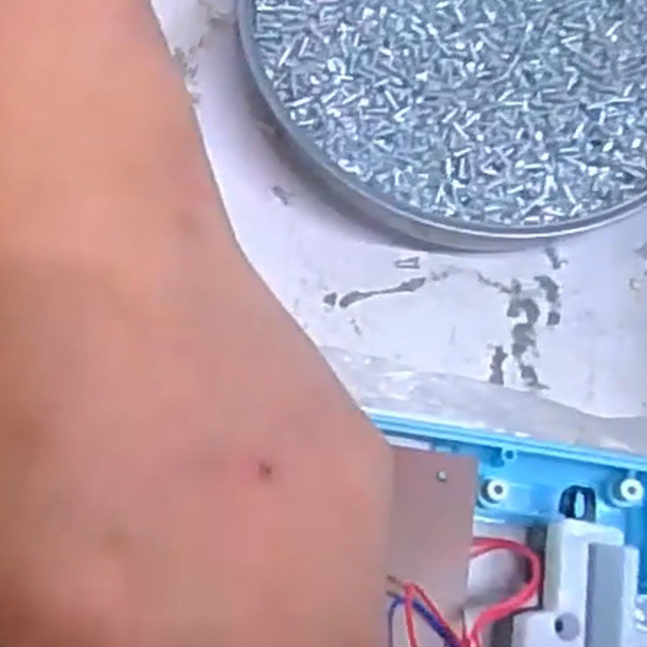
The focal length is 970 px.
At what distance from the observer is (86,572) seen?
138 millimetres

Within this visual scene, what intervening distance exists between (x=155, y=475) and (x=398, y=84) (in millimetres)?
158

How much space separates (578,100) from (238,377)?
15.5 centimetres

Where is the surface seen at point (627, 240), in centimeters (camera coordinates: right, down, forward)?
(8.4, -2.3, 26.9)

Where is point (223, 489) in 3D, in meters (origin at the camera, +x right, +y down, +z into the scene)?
(-0.015, 0.025, 0.150)

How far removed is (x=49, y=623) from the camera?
13.8 centimetres

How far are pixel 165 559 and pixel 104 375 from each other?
30mm

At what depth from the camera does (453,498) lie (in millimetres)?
208

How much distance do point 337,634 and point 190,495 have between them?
0.105 feet

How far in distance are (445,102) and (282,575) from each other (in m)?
0.162

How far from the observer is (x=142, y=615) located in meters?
0.139

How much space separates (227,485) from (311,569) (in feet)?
0.060

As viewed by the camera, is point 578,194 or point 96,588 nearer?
point 96,588

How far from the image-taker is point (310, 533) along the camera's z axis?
0.154 meters

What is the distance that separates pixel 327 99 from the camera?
0.263m

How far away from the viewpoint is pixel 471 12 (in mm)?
275

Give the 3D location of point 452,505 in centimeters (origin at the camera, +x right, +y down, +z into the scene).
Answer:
(2.7, 3.8, 20.8)

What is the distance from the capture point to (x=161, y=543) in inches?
5.60

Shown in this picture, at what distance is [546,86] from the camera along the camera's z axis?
27.3 cm

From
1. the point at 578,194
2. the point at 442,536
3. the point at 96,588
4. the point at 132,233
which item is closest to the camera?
the point at 96,588

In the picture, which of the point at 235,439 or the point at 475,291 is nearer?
the point at 235,439

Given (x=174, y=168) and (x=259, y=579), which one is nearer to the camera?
(x=259, y=579)

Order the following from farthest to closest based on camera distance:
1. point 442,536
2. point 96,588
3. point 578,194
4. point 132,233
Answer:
1. point 578,194
2. point 442,536
3. point 132,233
4. point 96,588
